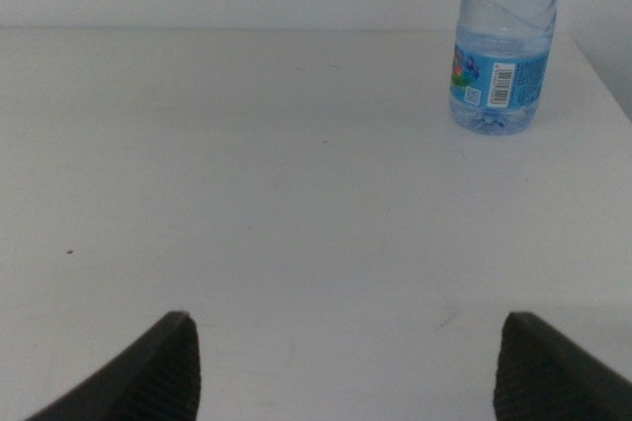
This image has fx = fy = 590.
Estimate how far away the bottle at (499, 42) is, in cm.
39.1
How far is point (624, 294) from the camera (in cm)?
30.8
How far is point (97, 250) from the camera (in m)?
0.35
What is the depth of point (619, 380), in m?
0.09
